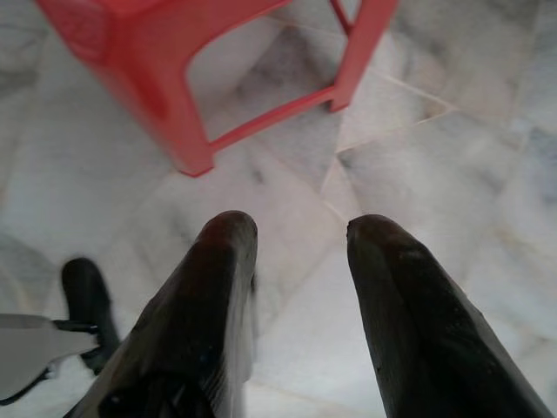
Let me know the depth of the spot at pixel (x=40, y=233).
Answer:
About 0.618 m from the camera.
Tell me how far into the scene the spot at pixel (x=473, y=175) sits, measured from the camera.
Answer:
Its depth is about 0.665 m.
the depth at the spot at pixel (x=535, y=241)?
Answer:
Approximately 0.677 m.
